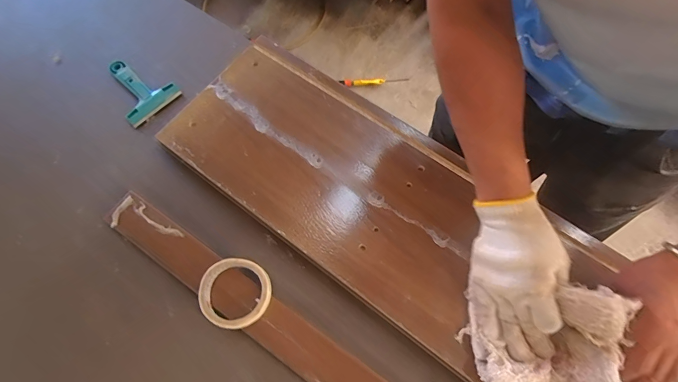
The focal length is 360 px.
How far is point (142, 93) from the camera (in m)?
0.634
